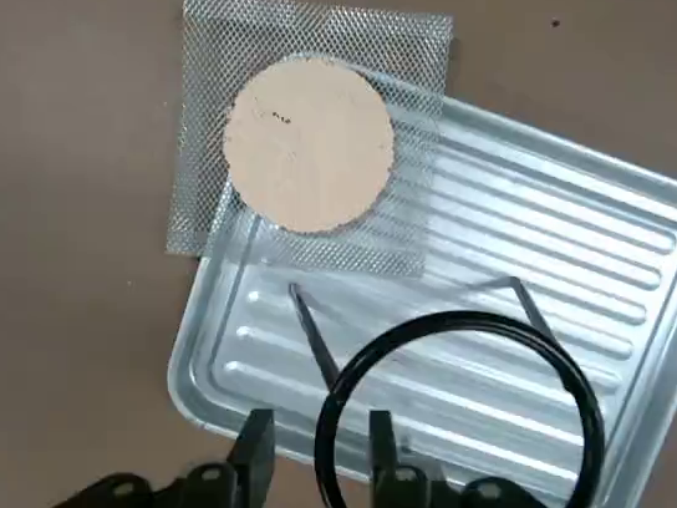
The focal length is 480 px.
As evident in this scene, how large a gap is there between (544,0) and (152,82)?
0.20 m

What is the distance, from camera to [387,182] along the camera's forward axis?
0.25 m

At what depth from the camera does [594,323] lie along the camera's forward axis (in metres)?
0.25

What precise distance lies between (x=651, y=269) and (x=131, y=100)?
0.29 meters

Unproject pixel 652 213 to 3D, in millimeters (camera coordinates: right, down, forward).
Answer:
(165, -21, 249)

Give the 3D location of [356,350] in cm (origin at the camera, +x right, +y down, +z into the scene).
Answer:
(1.0, 5.1, 25.4)

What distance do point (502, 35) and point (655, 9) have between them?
0.08 meters

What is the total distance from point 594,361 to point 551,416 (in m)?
0.04

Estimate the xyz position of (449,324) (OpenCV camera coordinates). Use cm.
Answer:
(3.1, 2.0, 13.3)

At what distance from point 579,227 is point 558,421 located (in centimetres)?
10.5

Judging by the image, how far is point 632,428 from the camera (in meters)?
0.25

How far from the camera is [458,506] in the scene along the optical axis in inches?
3.94

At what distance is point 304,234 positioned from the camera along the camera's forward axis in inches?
9.84

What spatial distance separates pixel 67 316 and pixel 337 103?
7.13 inches

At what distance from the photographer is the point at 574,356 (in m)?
0.25

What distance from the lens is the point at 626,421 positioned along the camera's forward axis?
0.829 ft

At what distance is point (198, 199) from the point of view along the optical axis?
9.73 inches

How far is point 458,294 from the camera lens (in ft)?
0.83
